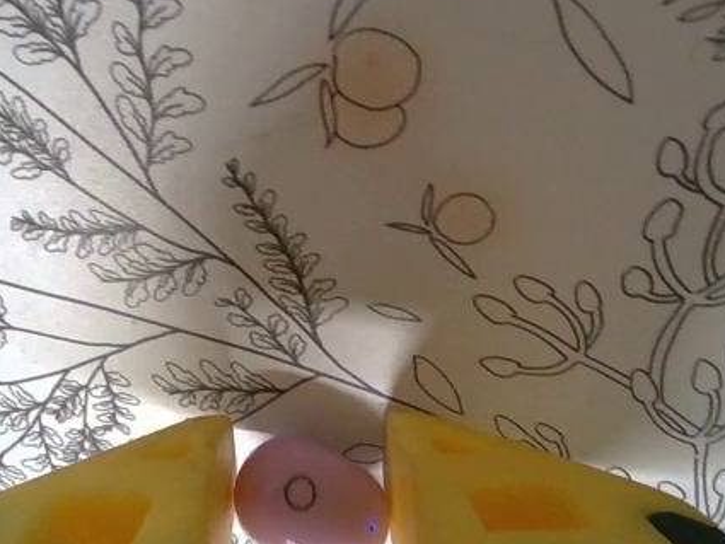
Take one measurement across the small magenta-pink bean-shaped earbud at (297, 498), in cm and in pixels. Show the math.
Real size ≈ 2.2 cm
Edges: (240, 468), (382, 543)
Size in pixels = √((382 − 240)² + (543 − 468)²) = 161 px
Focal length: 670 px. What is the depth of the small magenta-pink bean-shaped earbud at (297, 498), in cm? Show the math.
Depth = focal length × real size / size in pixels = 670 × 2.2 / 161 = 9.2 cm
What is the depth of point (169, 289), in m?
0.088
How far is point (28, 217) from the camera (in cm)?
8.6
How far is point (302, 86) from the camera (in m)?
0.072
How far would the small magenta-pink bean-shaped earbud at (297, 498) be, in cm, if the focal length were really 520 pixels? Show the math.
Depth = focal length × real size / size in pixels = 520 × 2.2 / 161 = 7.1 cm
